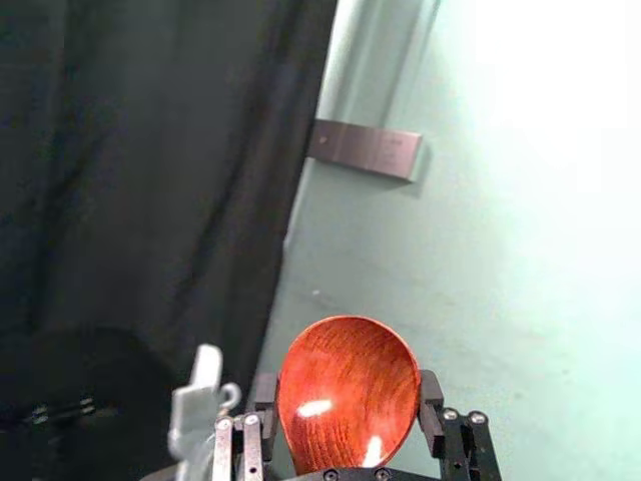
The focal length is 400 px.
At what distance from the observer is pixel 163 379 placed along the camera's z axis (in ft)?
2.435

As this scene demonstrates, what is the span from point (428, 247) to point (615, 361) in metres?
0.341

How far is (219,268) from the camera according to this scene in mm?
927

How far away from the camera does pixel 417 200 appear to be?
0.789m

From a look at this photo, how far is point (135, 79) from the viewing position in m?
0.713

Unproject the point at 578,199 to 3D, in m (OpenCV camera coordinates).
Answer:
(0.413, -0.067, 0.624)

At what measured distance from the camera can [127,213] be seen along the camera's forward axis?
2.539 feet

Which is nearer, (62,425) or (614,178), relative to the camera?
(62,425)

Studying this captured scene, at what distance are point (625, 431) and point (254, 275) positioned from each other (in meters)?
0.740

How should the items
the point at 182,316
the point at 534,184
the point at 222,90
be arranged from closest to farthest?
1. the point at 534,184
2. the point at 222,90
3. the point at 182,316

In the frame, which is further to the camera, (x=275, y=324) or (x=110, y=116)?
(x=275, y=324)

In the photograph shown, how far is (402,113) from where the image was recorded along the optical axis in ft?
2.678

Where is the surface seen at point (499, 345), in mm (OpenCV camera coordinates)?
(313, 181, 684)

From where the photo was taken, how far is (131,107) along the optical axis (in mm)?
722

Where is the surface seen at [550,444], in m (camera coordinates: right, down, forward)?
(0.372, 0.327, 0.629)

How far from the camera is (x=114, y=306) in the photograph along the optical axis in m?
0.819

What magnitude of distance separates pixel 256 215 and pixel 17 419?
0.617 meters

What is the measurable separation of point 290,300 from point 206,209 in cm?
29.6

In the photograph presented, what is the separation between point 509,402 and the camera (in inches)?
26.32

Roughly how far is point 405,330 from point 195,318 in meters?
0.489

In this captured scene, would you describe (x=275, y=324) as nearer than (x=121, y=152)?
No

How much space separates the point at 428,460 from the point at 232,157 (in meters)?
0.730

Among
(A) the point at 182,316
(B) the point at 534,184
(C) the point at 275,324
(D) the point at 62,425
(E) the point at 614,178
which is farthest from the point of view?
(C) the point at 275,324
